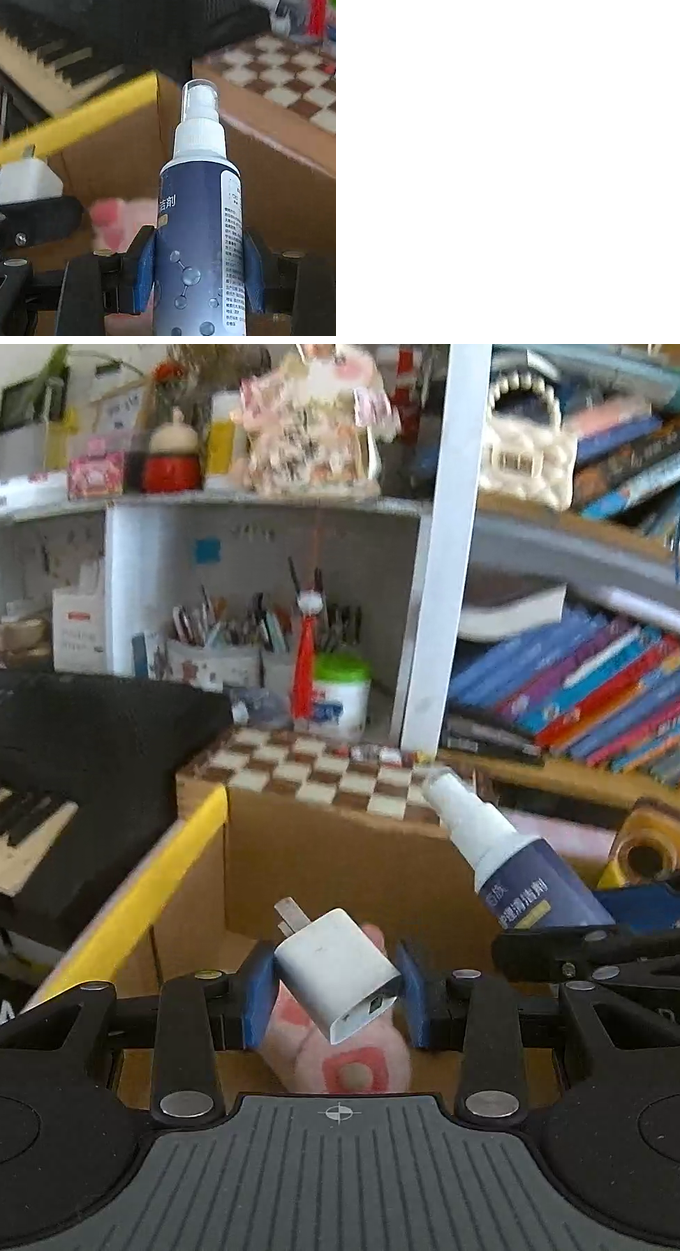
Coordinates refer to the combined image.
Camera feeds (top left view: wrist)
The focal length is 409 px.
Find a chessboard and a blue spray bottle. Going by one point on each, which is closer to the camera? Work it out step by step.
Chessboard: pixel (326, 99), depth ≈ 42.3 cm
Blue spray bottle: pixel (200, 246), depth ≈ 11.6 cm
Compare the depths: 11.6 < 42.3
Closer: blue spray bottle
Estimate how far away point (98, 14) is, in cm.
65.1
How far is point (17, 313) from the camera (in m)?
0.069
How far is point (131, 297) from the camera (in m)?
0.095
